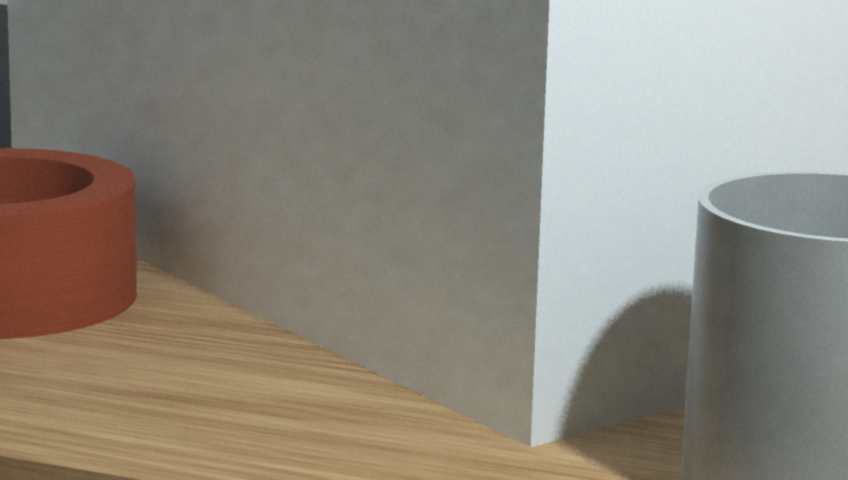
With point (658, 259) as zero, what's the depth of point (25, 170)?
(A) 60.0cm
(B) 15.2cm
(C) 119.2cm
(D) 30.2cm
B
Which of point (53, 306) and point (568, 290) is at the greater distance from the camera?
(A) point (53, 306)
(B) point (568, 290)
A
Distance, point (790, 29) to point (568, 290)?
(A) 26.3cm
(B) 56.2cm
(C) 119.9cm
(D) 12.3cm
D
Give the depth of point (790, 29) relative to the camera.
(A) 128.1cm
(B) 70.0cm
B
